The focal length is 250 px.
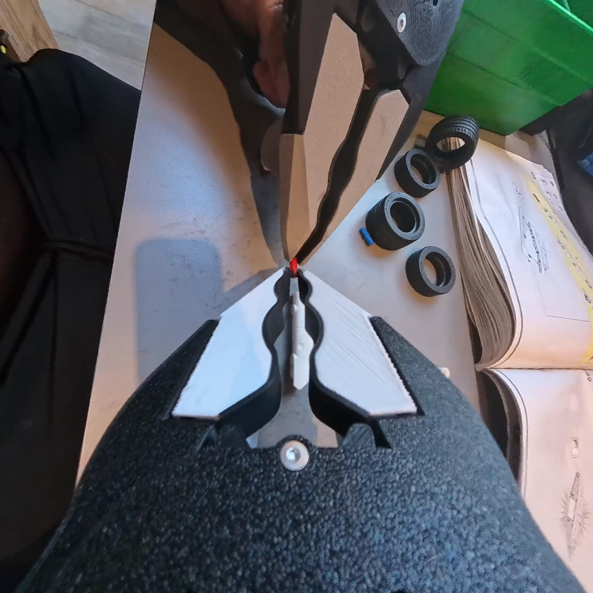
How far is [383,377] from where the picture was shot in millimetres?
73

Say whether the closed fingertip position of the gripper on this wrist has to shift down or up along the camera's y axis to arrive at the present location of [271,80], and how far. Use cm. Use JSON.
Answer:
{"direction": "up", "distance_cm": 11.8}

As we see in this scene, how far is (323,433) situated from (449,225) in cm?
22.7

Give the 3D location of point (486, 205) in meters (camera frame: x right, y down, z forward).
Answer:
(0.183, -0.087, 0.239)

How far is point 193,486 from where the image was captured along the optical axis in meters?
0.05

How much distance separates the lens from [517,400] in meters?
0.19

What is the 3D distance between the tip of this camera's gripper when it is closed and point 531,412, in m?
0.21

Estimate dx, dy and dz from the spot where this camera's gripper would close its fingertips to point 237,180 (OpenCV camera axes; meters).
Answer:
(-0.041, -0.068, 0.023)

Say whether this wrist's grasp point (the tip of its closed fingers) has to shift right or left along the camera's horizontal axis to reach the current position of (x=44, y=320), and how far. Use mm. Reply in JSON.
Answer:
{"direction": "left", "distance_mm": 198}

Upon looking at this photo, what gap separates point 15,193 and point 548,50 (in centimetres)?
45.7

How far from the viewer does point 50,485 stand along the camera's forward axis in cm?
17.2

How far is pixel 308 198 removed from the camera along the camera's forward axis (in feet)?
0.40

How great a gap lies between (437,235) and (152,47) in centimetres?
26.9

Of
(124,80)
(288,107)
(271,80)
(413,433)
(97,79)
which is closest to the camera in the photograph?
(413,433)

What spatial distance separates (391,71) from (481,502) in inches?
6.57

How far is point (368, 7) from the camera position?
3.83 inches

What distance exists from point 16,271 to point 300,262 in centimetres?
21.2

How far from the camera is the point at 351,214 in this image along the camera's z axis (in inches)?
8.13

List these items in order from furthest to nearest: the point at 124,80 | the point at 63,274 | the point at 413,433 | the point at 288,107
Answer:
the point at 124,80 > the point at 63,274 > the point at 288,107 > the point at 413,433

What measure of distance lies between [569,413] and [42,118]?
546 mm

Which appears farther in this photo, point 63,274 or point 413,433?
point 63,274

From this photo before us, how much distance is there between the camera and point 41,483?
0.17 m

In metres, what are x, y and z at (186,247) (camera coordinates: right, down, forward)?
(-0.068, -0.030, 0.154)

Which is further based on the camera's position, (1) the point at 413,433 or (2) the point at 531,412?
(2) the point at 531,412

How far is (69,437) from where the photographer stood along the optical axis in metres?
0.18

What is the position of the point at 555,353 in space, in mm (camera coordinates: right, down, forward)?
(227, 50, 218)

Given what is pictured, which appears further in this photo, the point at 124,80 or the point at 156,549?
the point at 124,80
